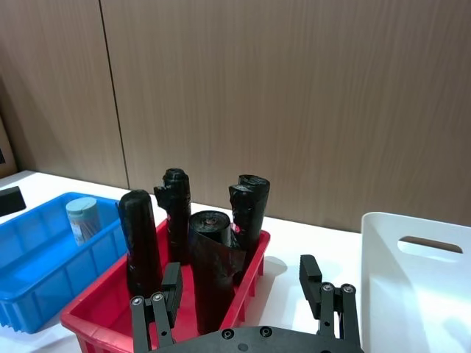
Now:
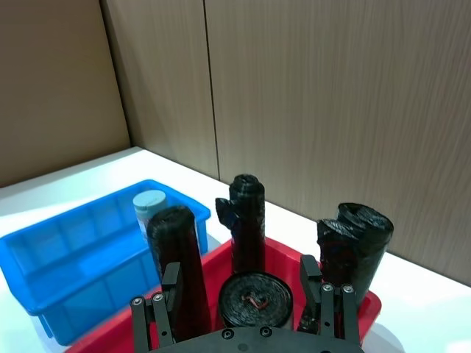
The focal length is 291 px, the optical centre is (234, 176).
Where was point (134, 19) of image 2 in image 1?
[21, 42]
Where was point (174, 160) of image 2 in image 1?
[76, 178]
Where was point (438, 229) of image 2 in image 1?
[295, 193]
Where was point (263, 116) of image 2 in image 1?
[167, 129]
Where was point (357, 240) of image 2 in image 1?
[253, 192]
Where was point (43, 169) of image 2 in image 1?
out of view
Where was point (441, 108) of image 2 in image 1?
[285, 117]
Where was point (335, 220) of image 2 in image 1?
[239, 184]
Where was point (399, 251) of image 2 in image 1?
[275, 213]
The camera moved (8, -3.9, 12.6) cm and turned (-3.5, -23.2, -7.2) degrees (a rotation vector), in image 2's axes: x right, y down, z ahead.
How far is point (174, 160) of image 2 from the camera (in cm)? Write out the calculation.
In image 1: (76, 178)
Lens distortion: small
Without the rotation = (76, 178) rotated by (3.5, 23.2, 7.2) degrees = (208, 150)
Disparity in x = 208 − 174 = 34 px
Pixels from centre = 208 − 234 = -26 px
Depth = (focal length × move right − pixels from centre × move ahead) ÷ disparity = (291 × 8 − (-26) × 12.6) ÷ 34 = (2328 − (-327.6)) ÷ 34 = 2655.6 ÷ 34 = 78.1 cm
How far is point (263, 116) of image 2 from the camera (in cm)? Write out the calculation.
In image 1: (167, 129)
Lens distortion: small
Without the rotation = (167, 129) rotated by (3.5, 23.2, 7.2) degrees = (294, 110)
Disparity in x = 294 − 263 = 31 px
Pixels from centre = 294 − 234 = 60 px
Depth = (focal length × move right − pixels from centre × move ahead) ÷ disparity = (291 × 8 − 60 × 12.6) ÷ 31 = (2328 − 756) ÷ 31 = 1572 ÷ 31 = 50.7 cm
